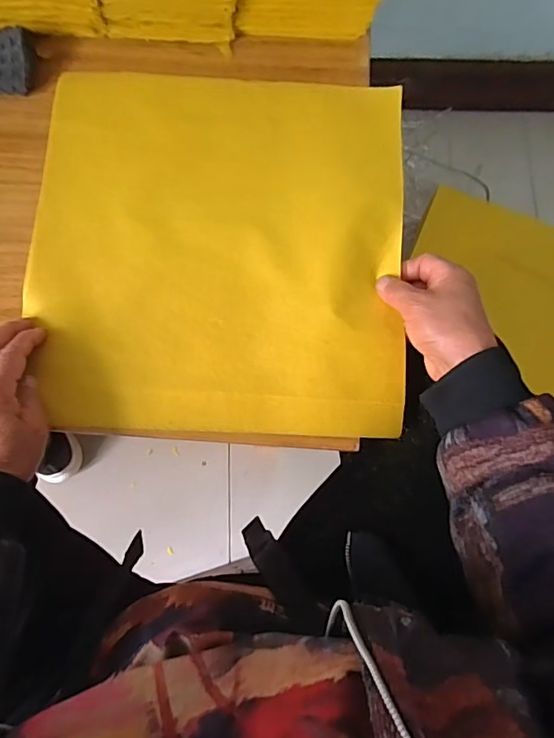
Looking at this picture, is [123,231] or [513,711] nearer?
[513,711]

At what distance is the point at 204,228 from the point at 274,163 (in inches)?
3.39

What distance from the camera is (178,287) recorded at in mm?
416

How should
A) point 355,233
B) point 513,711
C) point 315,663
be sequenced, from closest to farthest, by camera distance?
point 513,711 < point 315,663 < point 355,233

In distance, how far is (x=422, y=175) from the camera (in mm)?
981

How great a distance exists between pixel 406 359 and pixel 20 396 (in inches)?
12.13

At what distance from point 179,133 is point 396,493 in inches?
14.55

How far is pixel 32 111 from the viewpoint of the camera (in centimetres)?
45.3

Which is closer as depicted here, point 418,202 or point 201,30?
point 201,30

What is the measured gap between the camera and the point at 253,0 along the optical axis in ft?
1.467

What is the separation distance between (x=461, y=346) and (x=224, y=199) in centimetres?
23.4

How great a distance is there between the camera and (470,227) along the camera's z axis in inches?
32.97

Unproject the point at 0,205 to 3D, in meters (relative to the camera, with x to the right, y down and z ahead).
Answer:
(-0.250, -0.147, 0.432)

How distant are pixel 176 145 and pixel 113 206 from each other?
0.081m

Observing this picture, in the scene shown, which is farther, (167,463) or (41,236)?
(167,463)

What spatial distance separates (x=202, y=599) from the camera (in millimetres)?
334

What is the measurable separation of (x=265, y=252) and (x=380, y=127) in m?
0.155

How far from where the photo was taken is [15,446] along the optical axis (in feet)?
1.101

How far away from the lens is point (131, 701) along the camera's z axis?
0.251 metres

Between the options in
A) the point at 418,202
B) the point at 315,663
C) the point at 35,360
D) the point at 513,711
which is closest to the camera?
the point at 513,711

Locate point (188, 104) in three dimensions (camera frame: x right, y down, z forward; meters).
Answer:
(-0.082, -0.241, 0.451)

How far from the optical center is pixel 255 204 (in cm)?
43.6

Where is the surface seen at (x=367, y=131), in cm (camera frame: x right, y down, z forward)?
(7.7, -20.9, 44.9)
